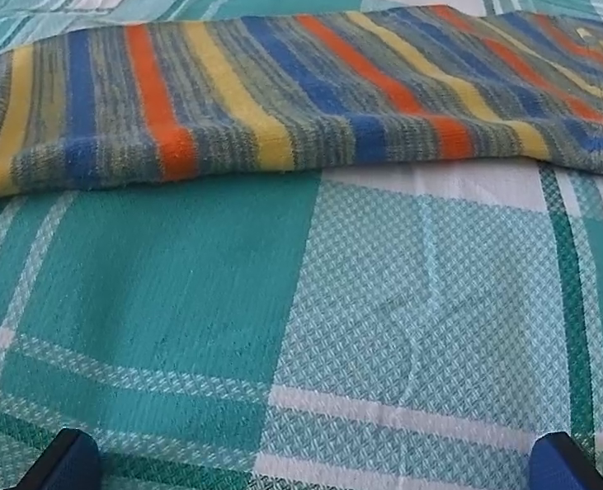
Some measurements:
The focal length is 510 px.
The actual distance between the spot at (45, 161) and the spot at (425, 49) is close to 158 millimeters.
The distance from the camera to the spot at (425, 49) is 206 millimeters.
Out of the spot at (551, 301) and the spot at (398, 468), closest to the camera is the spot at (398, 468).
The nearer to the camera, of the spot at (45, 161) and the spot at (29, 83), is the spot at (45, 161).
Measured from the camera, the closer of the spot at (261, 291) and the spot at (476, 129) is the spot at (261, 291).
Between the spot at (551, 301) and the spot at (29, 83), the distance is 193 millimeters.
Going straight from the spot at (398, 468) to the spot at (261, 291) covers 53 millimeters.
